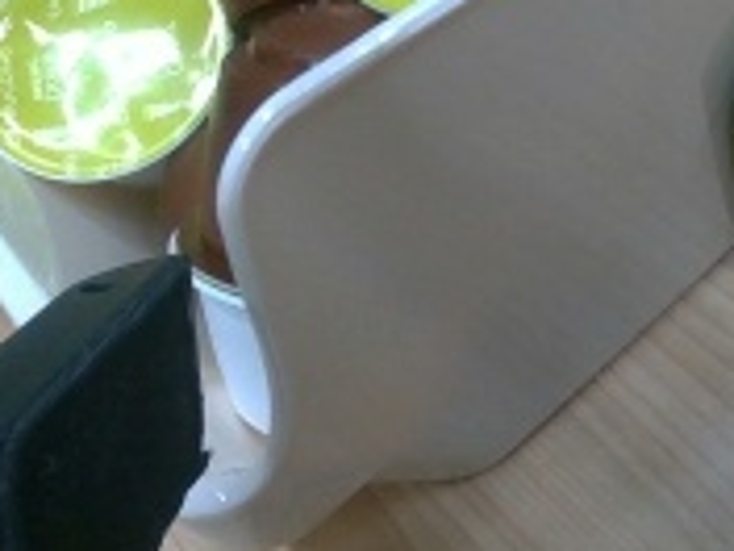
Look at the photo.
farther item, the surface at 490,448 vs the surface at 268,156: surface at 490,448
dist the surface at 669,490 to the surface at 406,310 (cm): 8.3
the surface at 27,56 ↔ the surface at 268,156 distance (cm): 12.5
measured depth of the surface at 27,56 (cm): 18.6
depth at the surface at 669,490 (cm): 16.7
measured depth of the surface at 406,310 (cm): 11.3
the surface at 206,502 distance to camera (cm): 11.1
